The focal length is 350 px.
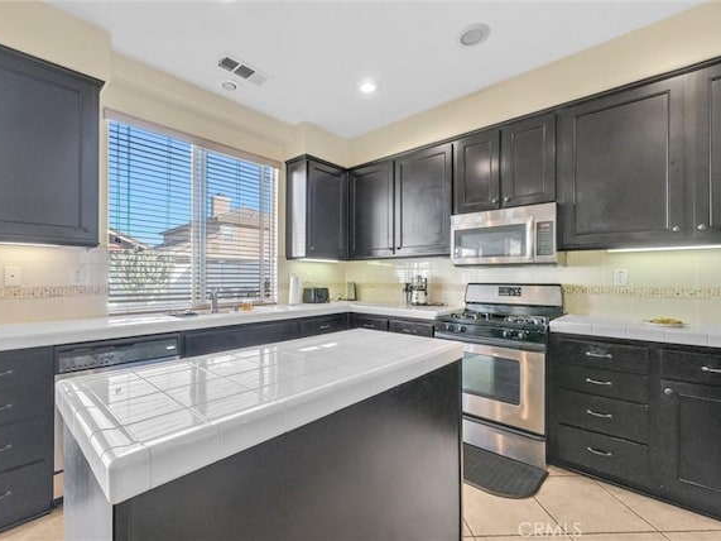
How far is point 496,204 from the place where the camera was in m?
2.83

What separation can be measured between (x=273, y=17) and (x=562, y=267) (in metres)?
2.68

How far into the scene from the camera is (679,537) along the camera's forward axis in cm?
172

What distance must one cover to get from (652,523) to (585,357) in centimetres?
84

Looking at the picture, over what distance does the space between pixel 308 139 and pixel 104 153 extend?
179cm

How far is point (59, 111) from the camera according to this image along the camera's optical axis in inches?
78.6

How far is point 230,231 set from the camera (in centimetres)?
329

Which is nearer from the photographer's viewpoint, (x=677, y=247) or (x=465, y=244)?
(x=677, y=247)

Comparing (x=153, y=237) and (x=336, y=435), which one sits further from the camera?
(x=153, y=237)

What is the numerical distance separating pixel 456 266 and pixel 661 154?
1.47m

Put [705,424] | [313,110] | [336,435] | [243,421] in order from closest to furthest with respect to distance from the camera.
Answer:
[243,421] → [336,435] → [705,424] → [313,110]

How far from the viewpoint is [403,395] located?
1.10 meters

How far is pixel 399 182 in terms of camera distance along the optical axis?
11.5 ft

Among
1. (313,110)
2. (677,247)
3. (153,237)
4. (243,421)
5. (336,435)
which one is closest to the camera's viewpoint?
(243,421)

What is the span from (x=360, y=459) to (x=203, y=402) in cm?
47

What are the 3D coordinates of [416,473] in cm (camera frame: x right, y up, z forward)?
(18, -66, 115)

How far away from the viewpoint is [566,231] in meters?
2.53

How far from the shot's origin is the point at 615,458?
82.4 inches

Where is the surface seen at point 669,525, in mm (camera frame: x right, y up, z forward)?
(1535, -1266, 1805)

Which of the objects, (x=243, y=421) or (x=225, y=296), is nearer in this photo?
(x=243, y=421)

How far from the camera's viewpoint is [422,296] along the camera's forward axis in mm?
3482

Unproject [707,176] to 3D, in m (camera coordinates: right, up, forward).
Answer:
(1.95, 0.53, 2.05)

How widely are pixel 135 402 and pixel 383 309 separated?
101 inches
